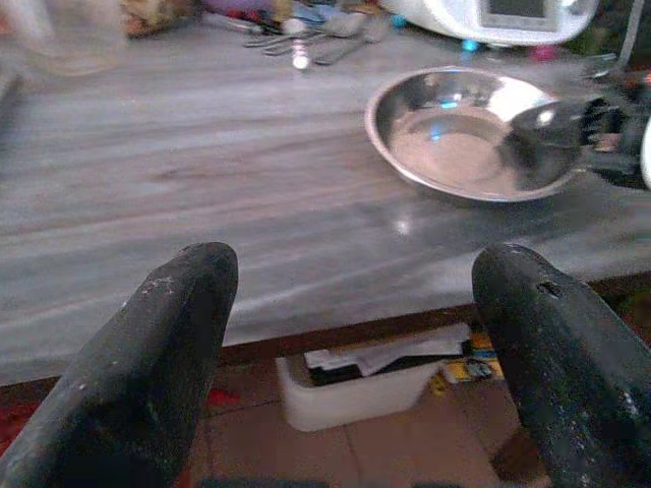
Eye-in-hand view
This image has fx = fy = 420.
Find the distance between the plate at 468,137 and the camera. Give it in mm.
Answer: 324 mm
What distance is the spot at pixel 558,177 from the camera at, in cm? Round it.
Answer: 26 cm
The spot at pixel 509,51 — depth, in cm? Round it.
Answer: 52 cm
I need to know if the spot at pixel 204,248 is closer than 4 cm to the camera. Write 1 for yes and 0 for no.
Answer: 0
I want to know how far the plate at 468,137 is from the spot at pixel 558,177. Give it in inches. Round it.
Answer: 3 in
